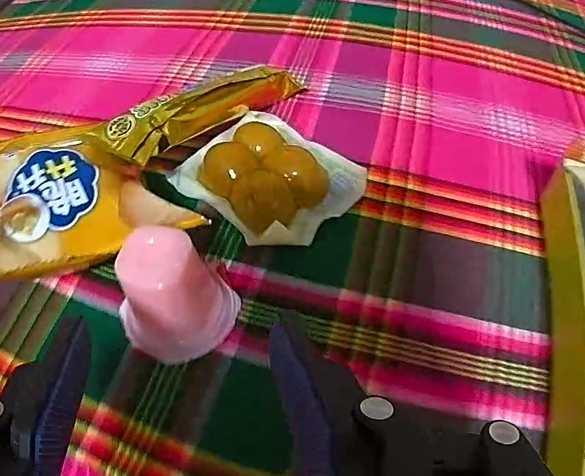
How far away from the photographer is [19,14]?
354 millimetres

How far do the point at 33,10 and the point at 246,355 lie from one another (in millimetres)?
413

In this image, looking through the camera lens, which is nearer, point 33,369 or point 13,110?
point 33,369

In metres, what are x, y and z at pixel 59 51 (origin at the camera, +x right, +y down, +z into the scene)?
(-0.178, -0.148, 0.295)

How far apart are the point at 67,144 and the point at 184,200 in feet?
0.20

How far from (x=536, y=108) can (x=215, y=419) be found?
247 millimetres

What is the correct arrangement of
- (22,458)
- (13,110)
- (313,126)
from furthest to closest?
(13,110), (313,126), (22,458)

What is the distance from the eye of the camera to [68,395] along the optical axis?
0.288 feet

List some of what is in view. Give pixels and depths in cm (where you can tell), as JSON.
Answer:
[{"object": "yellow chip bag", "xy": [48, 208], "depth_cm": 14.5}, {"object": "green tray", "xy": [567, 295]}, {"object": "plaid tablecloth", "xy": [432, 91], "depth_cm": 24.9}, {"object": "pink jelly cup", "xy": [175, 306], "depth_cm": 14.0}, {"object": "gold wrapper", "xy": [200, 117], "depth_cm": 19.2}]

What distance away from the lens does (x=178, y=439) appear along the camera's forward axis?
14.4cm

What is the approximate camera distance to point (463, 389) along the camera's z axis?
154 mm

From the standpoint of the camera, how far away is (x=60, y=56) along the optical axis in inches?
11.41

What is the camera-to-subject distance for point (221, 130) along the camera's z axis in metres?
0.21

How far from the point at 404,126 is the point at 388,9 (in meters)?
0.14

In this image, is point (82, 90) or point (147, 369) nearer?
point (147, 369)

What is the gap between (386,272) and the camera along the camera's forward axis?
7.19 inches

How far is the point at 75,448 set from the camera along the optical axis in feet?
0.45

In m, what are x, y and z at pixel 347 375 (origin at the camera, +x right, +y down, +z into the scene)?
(0.013, 0.030, 0.096)
